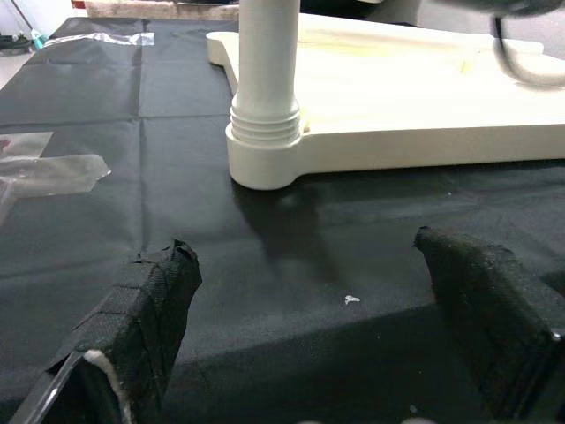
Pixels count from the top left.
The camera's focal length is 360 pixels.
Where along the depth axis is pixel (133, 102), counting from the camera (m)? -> Roughly 0.377 m
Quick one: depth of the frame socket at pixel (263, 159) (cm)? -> Roughly 24.3 cm
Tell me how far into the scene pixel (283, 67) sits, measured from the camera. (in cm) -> Roughly 21.2 cm
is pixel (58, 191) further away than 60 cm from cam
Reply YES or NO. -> NO
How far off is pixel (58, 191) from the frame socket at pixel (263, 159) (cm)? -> Roughly 13.8 cm
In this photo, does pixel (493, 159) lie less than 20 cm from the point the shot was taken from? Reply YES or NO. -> NO
